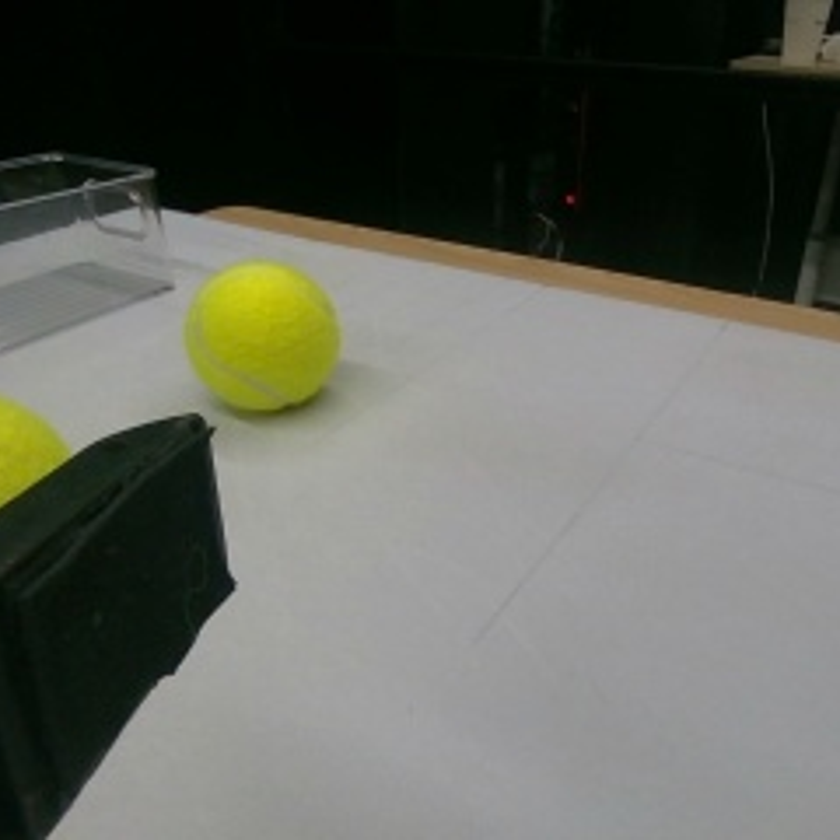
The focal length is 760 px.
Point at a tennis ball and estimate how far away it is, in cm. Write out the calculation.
Pixel: (260, 313)
Edge pixels: (187, 334), (337, 334)
Size in pixels = 337 − 187 = 150 px
True size ≈ 6.1 cm
Distance = focal length × true size ÷ size in pixels = 760 × 6.1 ÷ 150 = 30.9 cm
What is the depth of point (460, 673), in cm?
21.7
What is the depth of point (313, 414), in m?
0.344
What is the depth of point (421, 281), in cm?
49.7
